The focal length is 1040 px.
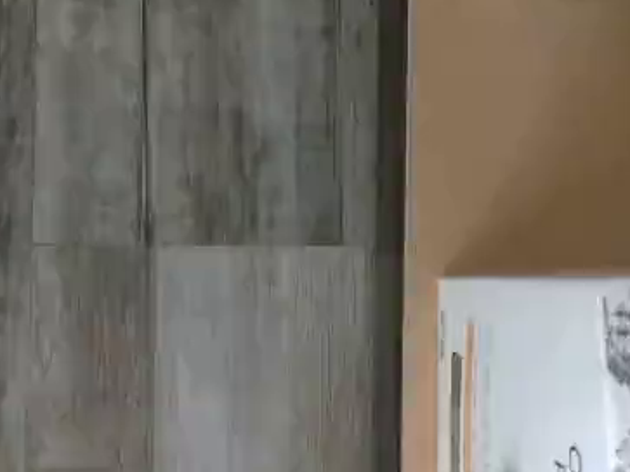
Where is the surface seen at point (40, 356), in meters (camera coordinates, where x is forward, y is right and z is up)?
(0.451, -0.118, -0.052)

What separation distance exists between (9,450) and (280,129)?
18.1cm

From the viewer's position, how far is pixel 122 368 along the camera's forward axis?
0.453m

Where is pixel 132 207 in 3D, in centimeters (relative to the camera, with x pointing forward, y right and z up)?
(45.7, -8.0, 1.3)

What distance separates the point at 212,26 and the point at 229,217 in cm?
8.6

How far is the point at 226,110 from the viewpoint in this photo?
0.462m

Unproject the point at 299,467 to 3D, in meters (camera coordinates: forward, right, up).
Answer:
(0.455, -0.007, -0.100)

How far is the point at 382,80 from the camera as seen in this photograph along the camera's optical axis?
46.8 cm

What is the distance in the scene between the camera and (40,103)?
18.00 inches

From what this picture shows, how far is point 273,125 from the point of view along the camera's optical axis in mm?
463

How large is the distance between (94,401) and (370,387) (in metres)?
0.119

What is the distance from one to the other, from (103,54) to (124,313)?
11.5cm

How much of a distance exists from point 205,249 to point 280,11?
112mm

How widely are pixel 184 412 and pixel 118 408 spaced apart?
2.8 centimetres

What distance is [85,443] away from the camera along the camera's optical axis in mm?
450

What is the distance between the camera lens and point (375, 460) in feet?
1.501

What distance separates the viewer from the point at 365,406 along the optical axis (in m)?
0.458

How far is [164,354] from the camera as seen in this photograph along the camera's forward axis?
1.490 feet
